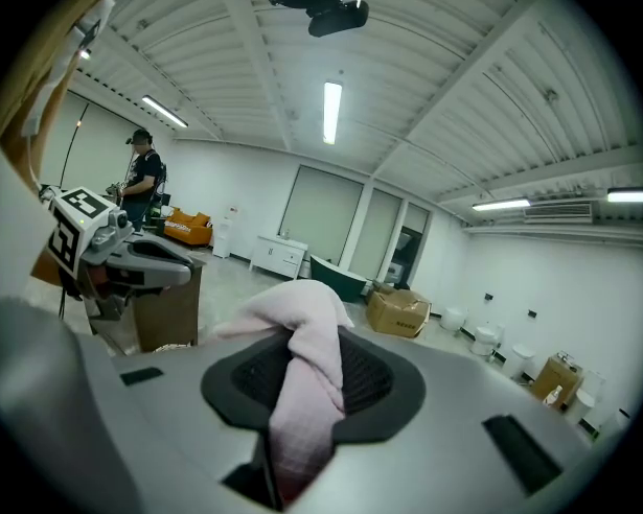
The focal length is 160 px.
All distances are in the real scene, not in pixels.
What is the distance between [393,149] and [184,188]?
5017 millimetres

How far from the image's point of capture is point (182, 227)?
2.87 m

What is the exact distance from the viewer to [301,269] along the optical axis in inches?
140.12

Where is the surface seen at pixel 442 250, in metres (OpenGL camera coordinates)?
(3.060, 0.154, -3.445)

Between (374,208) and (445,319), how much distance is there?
3.06 metres

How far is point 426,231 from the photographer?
3.50 meters

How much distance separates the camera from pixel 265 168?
3.28 metres

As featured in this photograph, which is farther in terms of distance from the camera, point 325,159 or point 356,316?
point 325,159

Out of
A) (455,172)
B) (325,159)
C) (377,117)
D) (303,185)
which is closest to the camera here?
(377,117)

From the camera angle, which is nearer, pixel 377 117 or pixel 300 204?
pixel 377 117

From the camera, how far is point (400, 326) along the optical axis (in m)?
2.21

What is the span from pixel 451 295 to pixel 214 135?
7.24 metres

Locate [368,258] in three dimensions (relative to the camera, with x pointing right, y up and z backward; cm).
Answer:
(111.1, -3.9, -365.4)

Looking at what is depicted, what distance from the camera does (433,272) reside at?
3520 millimetres

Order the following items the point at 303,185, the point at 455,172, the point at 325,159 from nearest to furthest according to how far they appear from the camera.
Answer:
the point at 455,172
the point at 325,159
the point at 303,185

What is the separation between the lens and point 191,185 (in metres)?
3.25

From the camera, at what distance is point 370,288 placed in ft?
10.96

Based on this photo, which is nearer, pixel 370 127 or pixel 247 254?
pixel 370 127

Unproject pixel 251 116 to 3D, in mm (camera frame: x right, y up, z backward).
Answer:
(-1286, 2608, -2172)

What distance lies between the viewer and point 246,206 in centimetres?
339.1

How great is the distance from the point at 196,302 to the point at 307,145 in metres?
3.40

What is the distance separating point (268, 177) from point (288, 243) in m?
1.74

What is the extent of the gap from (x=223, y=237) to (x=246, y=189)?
1.25 m
